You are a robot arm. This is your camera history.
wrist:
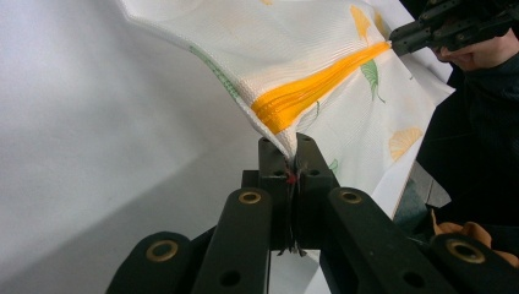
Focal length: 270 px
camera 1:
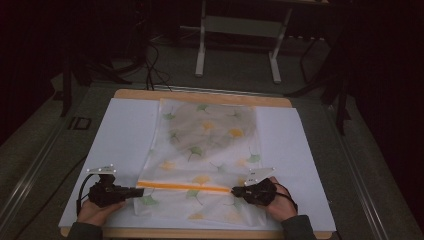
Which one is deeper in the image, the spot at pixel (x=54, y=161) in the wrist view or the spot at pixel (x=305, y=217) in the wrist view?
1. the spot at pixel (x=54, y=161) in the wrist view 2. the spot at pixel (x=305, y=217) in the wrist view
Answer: 1
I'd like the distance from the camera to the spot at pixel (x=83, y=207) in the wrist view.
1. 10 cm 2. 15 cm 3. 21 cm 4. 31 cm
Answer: 1
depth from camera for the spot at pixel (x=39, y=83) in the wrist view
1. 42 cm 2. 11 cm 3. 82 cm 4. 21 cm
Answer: 2
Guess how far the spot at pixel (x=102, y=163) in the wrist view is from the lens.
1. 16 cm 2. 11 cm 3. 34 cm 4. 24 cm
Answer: 2
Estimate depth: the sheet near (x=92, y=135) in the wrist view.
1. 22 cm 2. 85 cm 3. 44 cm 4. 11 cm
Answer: 4
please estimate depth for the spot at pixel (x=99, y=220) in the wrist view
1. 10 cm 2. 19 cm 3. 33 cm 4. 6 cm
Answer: 1
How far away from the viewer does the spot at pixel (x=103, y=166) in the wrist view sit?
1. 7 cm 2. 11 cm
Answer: 2
